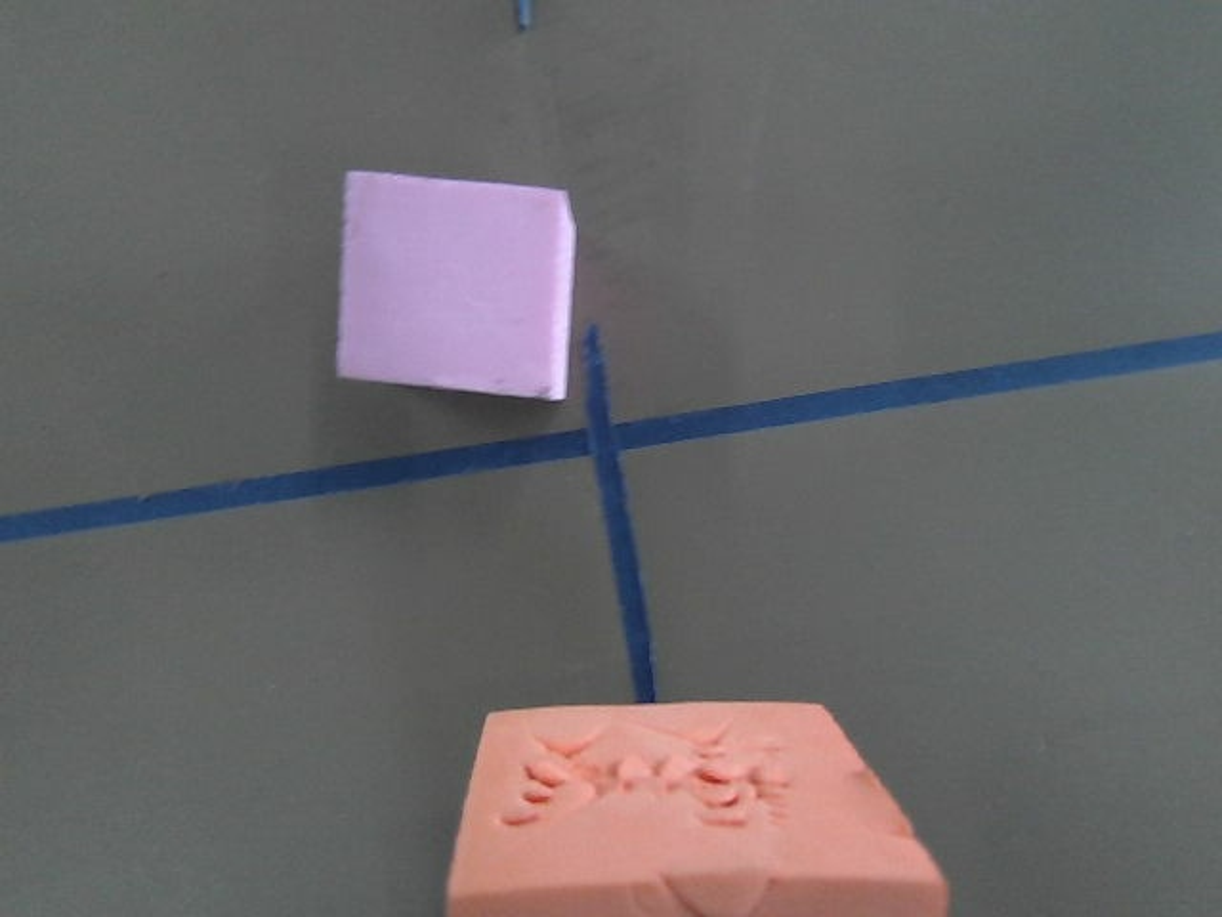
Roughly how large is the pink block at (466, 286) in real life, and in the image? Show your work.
True size ≈ 6.5 cm
Edge pixels: (341, 275), (570, 296)
Size in the image = √((570 - 341)² + (296 - 275)²) = 230 px
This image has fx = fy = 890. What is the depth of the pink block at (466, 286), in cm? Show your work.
Depth = focal length · true size / size in the image = 890 · 6.5 / 230 = 25.2 cm
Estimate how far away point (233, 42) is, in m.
0.306
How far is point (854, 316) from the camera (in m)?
0.313
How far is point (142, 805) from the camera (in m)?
0.323
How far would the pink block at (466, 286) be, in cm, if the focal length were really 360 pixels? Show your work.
Depth = focal length · true size / size in the image = 360 · 6.5 / 230 = 10.2 cm
